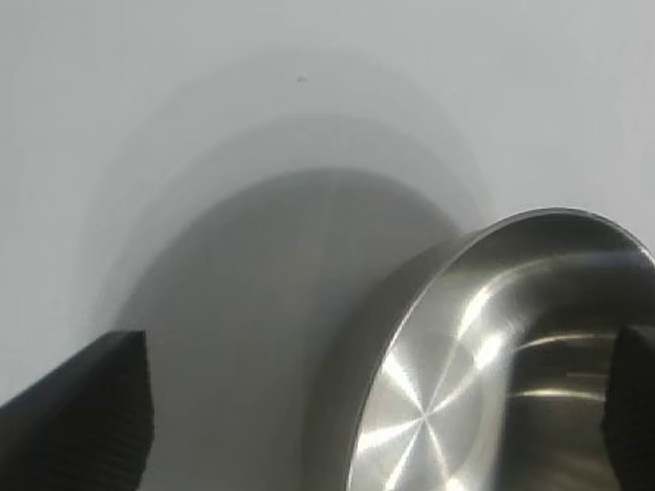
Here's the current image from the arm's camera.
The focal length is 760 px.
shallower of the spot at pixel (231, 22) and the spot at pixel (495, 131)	The spot at pixel (231, 22)
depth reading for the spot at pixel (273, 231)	34.6 cm
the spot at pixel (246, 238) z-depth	33.9 cm
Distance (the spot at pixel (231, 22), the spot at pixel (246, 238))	9.4 cm
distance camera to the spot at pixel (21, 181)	29.3 cm
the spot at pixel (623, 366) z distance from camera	11.5 cm
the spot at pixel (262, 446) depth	34.6 cm
